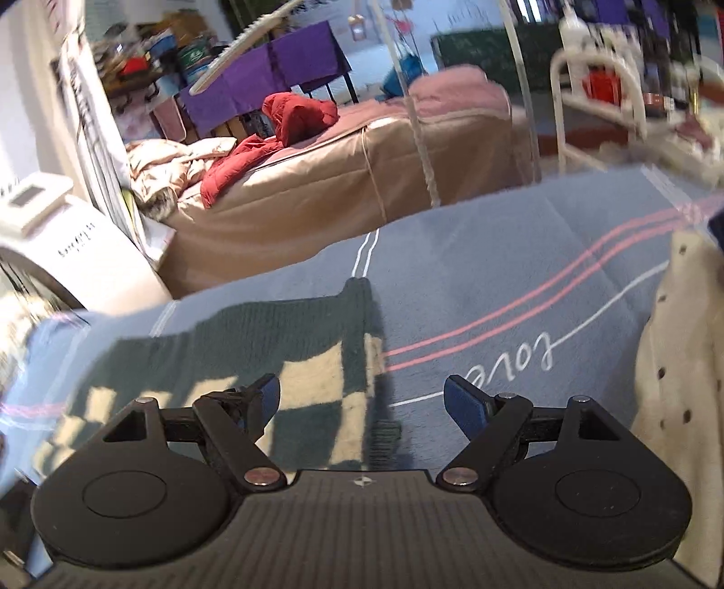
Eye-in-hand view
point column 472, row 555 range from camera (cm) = 4
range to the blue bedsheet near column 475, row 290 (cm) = 26
